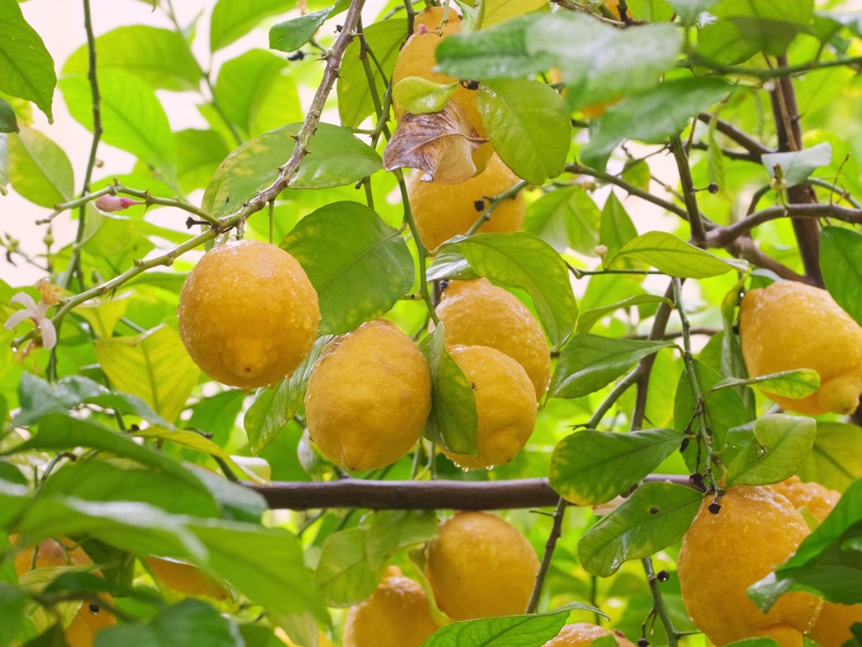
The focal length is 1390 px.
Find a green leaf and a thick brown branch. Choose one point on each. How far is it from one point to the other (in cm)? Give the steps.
Green leaf: at (276, 151), depth ≈ 69.3 cm
Thick brown branch: at (417, 495), depth ≈ 86.3 cm
Offset across the image ≈ 20.3 cm
Depth offset = 86.3 − 69.3 = 17.0 cm
Distance = √(offset across the image² + depth offset²) = √(20.3² + 17.0²) = 26.5 cm
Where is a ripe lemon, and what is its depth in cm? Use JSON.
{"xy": [743, 565], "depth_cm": 66.6}
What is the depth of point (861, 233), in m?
0.834
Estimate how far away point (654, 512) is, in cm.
71.0
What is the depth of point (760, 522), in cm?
67.9
